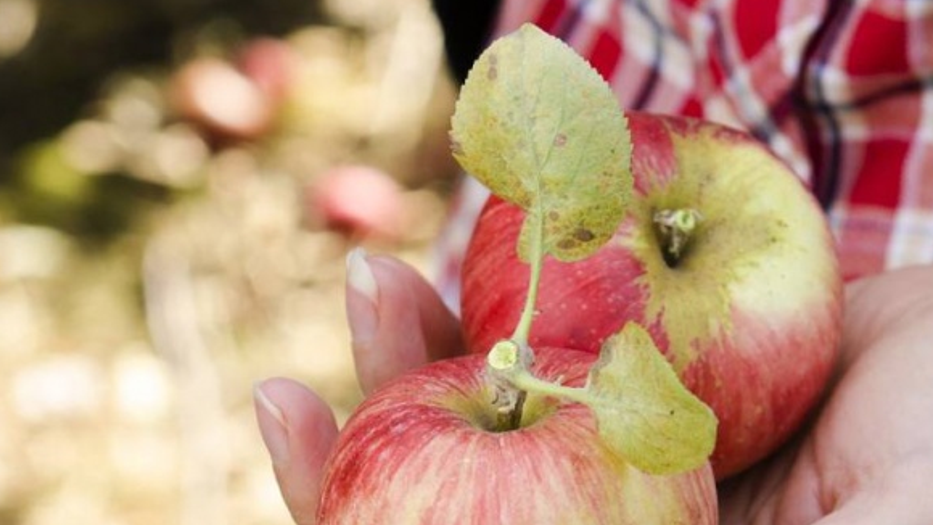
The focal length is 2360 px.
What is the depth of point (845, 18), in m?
0.519
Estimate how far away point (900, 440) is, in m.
0.459
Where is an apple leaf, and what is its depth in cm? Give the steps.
Pixel: (546, 142)
Edges: (499, 39), (594, 250)
Apparent size = √((594 − 499)² + (250 − 39)²) = 231 px
True size ≈ 4.2 cm
Distance = focal length × true size / apparent size = 2360 × 4.2 / 231 = 42.9 cm
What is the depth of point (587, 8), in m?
0.574
